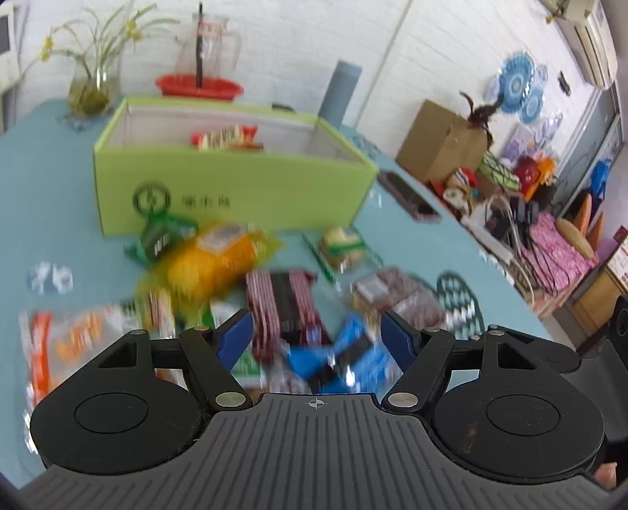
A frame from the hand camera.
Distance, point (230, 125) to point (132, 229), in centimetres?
About 19.9 centimeters apart.
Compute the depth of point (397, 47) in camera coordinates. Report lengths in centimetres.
67.2 centimeters.
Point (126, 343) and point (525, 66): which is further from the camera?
The farther one is point (525, 66).
